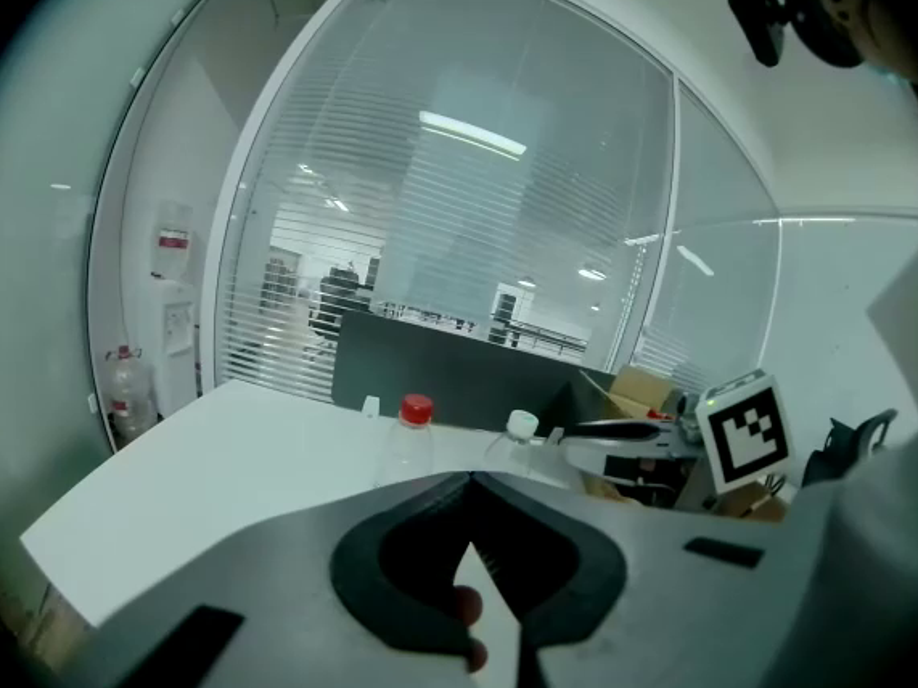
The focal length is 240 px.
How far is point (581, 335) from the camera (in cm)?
71.0
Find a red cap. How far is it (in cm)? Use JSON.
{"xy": [418, 407], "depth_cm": 23.0}
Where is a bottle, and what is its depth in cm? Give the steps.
Location: (407, 455)
Edges: (388, 438), (432, 449)
Apparent size = √((432 − 388)² + (449 − 438)²) = 45 px
Real size ≈ 4.7 cm
Distance from the camera = focal length × real size ÷ apparent size = 240 × 4.7 ÷ 45 = 25.1 cm
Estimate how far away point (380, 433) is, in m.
0.52
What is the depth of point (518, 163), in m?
0.55
